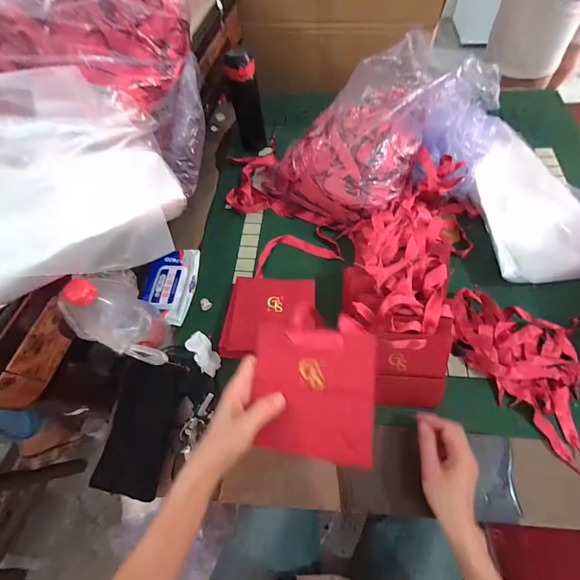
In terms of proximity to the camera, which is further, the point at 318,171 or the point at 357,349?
the point at 318,171

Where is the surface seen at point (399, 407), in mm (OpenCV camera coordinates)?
(171, 183, 478)

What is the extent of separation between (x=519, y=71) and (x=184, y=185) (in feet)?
3.159

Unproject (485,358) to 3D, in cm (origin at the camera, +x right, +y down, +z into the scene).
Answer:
(31.3, 11.0, 49.2)

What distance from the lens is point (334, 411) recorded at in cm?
34.7

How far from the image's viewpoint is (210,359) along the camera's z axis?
0.534 meters

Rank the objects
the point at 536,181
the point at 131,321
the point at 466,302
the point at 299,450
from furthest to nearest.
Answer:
the point at 536,181
the point at 466,302
the point at 131,321
the point at 299,450

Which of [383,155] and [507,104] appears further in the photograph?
[507,104]

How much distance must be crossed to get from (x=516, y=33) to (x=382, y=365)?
96.6cm

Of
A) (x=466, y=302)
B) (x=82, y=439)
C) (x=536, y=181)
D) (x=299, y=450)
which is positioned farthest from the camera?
(x=82, y=439)

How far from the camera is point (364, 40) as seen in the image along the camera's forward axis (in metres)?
0.779

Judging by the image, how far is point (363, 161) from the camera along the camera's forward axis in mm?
561

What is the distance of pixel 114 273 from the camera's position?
1.477 ft

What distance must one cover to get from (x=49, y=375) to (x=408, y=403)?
19.80 inches

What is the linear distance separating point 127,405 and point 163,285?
0.223m

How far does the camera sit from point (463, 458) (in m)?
0.398

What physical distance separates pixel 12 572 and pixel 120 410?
2.427ft

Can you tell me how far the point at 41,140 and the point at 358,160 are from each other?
0.464 meters

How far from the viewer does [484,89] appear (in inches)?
25.83

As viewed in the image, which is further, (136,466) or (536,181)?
(536,181)

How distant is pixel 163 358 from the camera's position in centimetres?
47.1

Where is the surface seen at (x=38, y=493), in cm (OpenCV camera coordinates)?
(-67.5, 54.6, 82.8)

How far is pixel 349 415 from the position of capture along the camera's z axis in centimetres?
34.2
